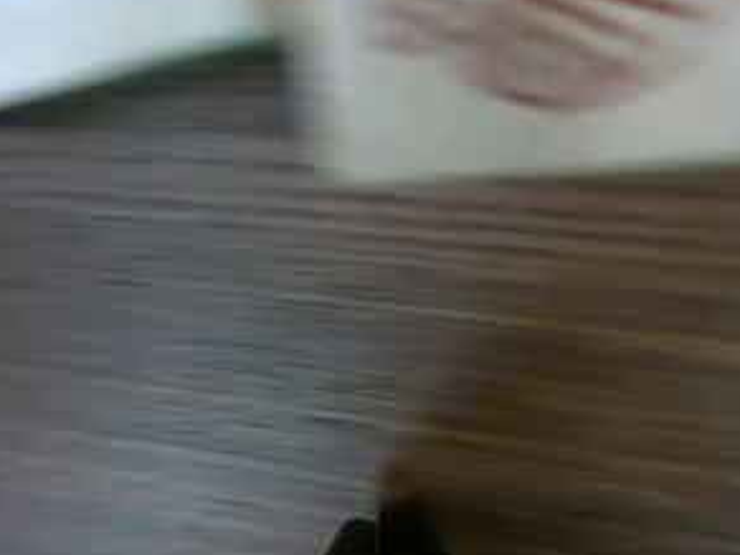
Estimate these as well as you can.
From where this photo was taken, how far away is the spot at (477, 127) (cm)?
Roughly 4.8 cm

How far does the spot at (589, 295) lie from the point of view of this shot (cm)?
Roughly 8.1 cm

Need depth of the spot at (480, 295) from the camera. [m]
Roughly 0.085 m

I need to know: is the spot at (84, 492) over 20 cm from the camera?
No

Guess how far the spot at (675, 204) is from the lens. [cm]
Roughly 7.6 cm

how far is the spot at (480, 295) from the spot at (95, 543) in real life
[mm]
Roughly 65 mm

